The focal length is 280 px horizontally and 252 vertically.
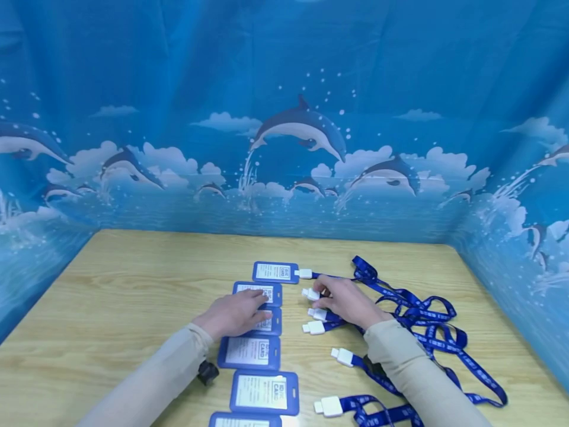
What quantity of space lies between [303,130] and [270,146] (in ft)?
0.243

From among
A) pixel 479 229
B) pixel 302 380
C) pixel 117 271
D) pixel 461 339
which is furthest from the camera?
pixel 479 229

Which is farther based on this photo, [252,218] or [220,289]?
[252,218]

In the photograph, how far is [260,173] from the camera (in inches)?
24.64

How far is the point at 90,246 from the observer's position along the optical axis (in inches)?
27.62

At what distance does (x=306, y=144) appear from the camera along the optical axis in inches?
22.79

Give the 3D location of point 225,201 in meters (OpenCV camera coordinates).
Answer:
(-0.146, -0.034, 0.685)

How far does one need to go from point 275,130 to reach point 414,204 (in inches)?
15.65

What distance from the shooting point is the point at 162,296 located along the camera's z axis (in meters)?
0.592

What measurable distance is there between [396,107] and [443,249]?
0.495 meters

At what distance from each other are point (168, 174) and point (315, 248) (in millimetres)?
427

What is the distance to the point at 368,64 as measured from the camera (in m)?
0.479

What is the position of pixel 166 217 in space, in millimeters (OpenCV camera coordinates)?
(-316, 13, 734)

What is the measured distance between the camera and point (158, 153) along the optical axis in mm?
580

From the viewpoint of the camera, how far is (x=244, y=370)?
0.484 metres

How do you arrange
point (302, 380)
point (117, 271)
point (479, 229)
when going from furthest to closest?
point (479, 229) > point (117, 271) > point (302, 380)

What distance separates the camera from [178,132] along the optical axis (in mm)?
551

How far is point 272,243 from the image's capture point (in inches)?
30.46

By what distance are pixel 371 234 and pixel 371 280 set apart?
0.506 ft

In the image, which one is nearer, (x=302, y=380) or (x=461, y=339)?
(x=302, y=380)

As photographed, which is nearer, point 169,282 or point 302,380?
point 302,380

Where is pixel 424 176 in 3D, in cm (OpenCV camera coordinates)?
(30.8, -9.1, 64.2)

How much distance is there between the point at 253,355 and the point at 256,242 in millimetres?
328
